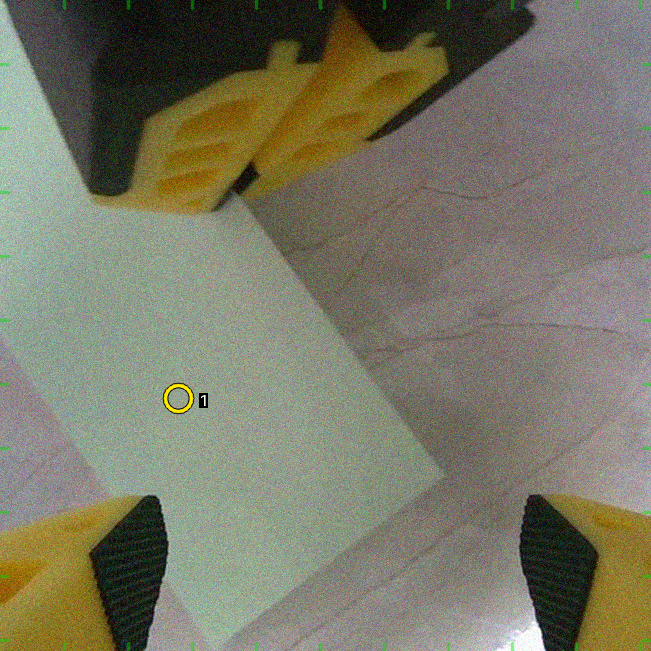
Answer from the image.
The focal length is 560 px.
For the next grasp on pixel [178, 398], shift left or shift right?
left

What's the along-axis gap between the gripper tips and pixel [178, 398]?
~2.1 in

